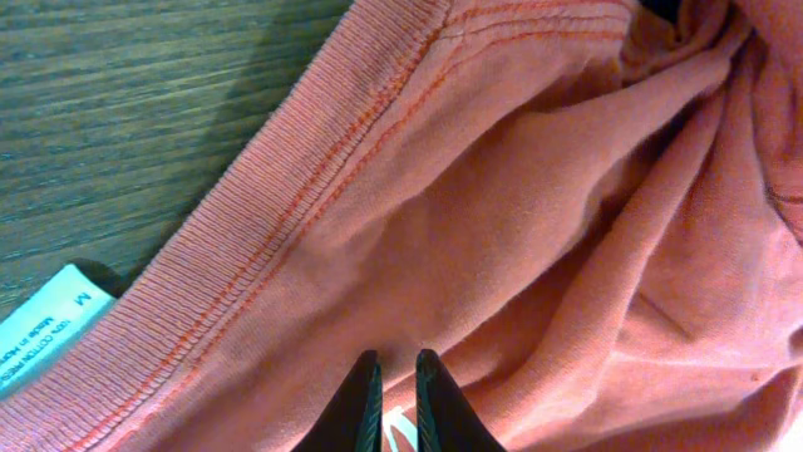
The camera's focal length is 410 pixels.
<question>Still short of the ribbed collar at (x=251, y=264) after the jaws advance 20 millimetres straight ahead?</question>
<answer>no</answer>
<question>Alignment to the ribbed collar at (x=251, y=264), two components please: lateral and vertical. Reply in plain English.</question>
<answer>The offset is 34 millimetres left and 23 millimetres up.</answer>
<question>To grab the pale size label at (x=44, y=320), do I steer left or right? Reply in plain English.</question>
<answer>Left, as far as I can tell.</answer>
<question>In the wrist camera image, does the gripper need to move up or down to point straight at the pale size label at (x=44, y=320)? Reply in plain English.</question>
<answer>The answer is up.</answer>
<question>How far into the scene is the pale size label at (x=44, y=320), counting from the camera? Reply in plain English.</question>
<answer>87 millimetres from the camera.</answer>
